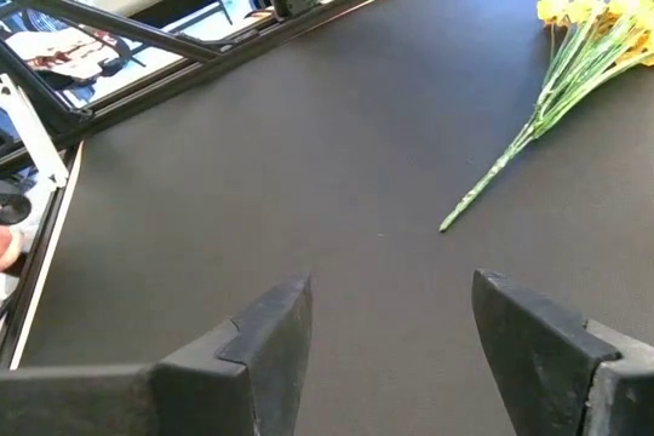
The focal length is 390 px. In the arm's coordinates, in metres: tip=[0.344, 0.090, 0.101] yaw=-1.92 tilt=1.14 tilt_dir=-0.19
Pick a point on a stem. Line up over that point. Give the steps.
Stem: at (526, 137)
Going straight down, the gripper lands at: (464, 409)
Gap right in the picture ≈ 0.073 m
Gap up in the picture ≈ 0.173 m
Picture right, in the arm's axes = (cos(yaw), sin(yaw)) = (cos(-1.92), sin(-1.92)) = (-0.342, -0.940)
Picture up, in the arm's axes = (-sin(yaw), cos(yaw)) = (0.940, -0.342)
Move = gap right × picture right + gap up × picture up = 0.073 × (-0.342, -0.940) + 0.173 × (0.940, -0.342) = (0.138, -0.128) m
Goal = tip + move = (0.344, 0.090) + (0.138, -0.128) = (0.482, -0.038) m
Distance to move = √(0.138² + (-0.128)²) = 0.188 m
Lined up before the move (within 0.02 m)? 0.188 ≥ 0.02, so no
